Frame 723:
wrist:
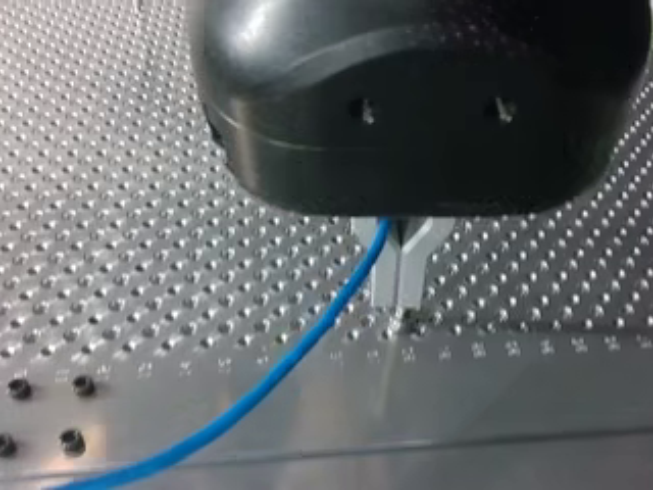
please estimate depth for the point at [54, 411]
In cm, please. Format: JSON {"answer_cm": 30.2}
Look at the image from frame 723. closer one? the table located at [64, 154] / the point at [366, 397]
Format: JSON {"answer": "point at [366, 397]"}
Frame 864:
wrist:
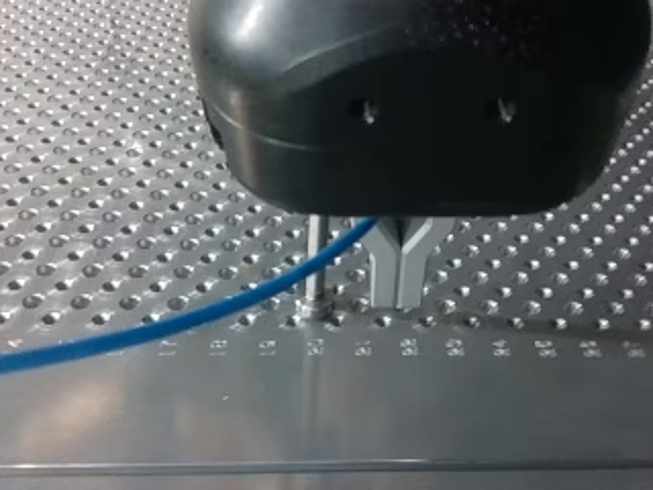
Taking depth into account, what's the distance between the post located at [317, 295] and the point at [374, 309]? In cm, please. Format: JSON {"answer_cm": 2.7}
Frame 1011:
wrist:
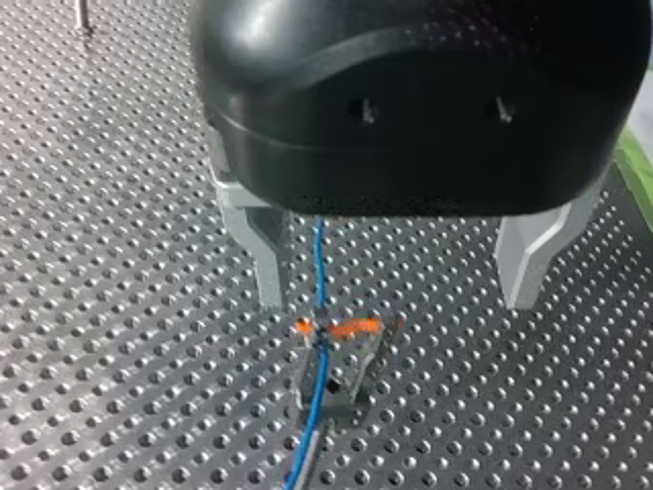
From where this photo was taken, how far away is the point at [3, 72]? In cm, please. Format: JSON {"answer_cm": 56.4}
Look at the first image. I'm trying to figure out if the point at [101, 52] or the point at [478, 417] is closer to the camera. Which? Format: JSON {"answer": "point at [478, 417]"}
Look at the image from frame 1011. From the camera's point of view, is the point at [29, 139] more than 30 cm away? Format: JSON {"answer": true}
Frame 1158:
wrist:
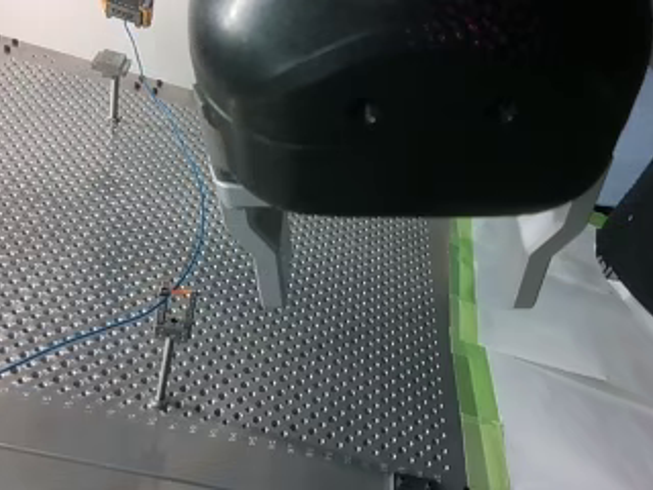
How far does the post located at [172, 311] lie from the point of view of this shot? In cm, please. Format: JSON {"answer_cm": 54.3}
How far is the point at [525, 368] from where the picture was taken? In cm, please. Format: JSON {"answer_cm": 80.8}
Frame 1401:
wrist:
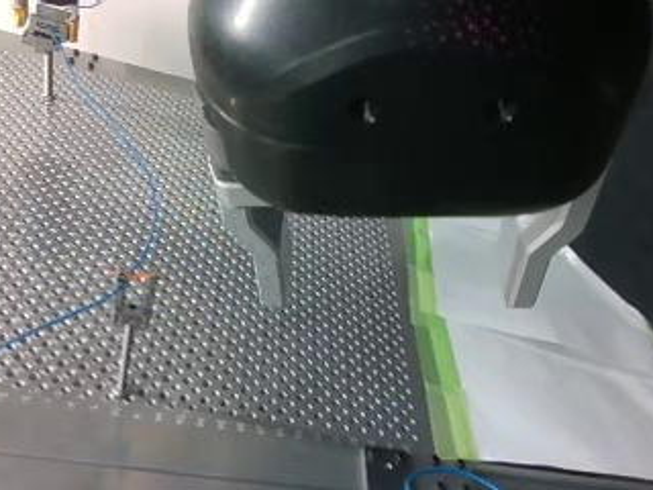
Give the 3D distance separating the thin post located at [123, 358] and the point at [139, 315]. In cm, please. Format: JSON {"answer_cm": 6.4}
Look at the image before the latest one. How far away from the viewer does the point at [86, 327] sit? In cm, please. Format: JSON {"answer_cm": 67.5}
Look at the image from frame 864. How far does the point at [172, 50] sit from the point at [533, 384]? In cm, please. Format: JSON {"answer_cm": 36.2}
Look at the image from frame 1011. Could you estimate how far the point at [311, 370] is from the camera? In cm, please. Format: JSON {"answer_cm": 22.6}
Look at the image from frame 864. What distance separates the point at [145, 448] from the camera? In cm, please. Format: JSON {"answer_cm": 21.9}
